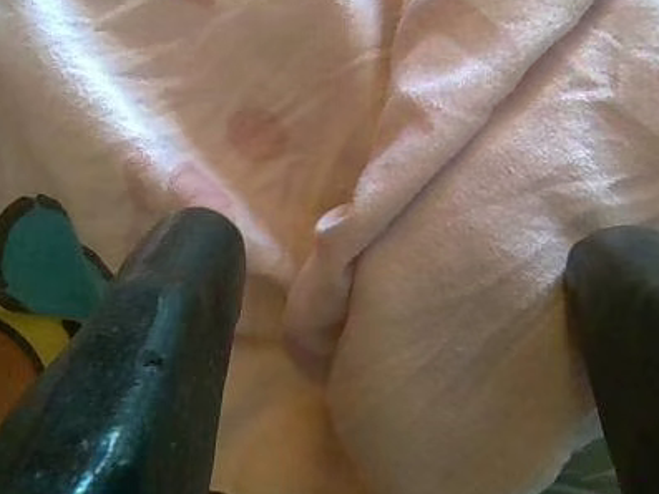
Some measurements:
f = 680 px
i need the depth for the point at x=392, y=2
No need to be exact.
About 14 centimeters from the camera.
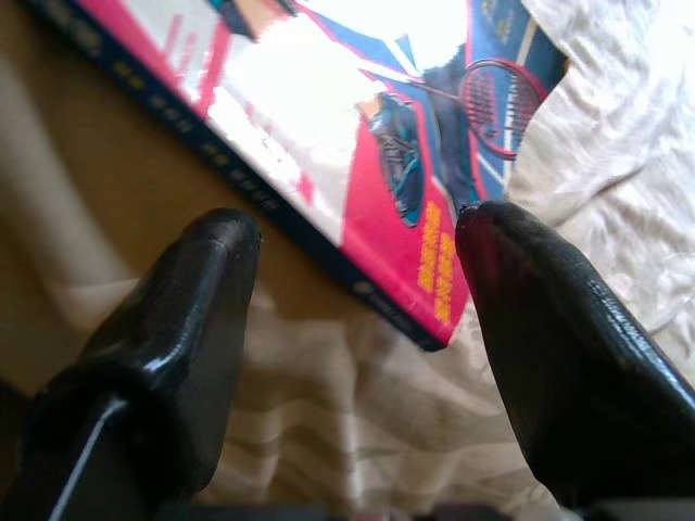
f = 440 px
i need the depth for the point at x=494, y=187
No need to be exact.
About 16 centimeters from the camera.
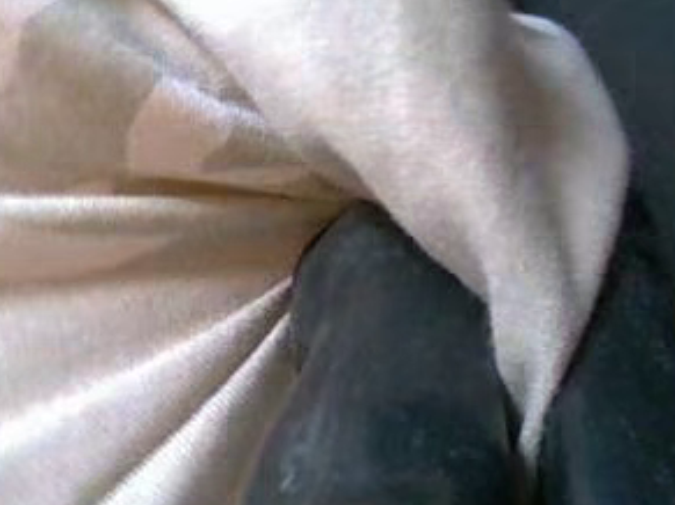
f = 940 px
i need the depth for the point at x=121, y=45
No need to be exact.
About 8 centimeters from the camera.
